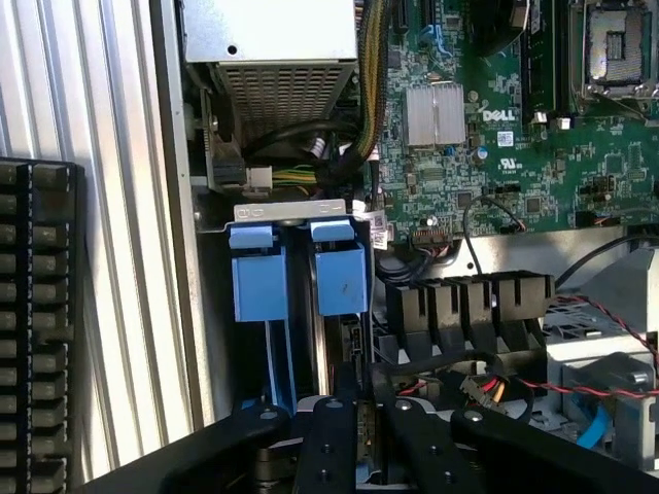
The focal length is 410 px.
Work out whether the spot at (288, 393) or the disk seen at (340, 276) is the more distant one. spot at (288, 393)
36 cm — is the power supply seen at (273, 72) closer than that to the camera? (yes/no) Yes
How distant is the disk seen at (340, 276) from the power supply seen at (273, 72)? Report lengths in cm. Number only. 8.5
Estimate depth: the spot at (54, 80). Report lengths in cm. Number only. 29.0
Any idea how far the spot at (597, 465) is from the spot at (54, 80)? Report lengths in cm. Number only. 36.9
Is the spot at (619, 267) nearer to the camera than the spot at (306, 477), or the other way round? spot at (306, 477)
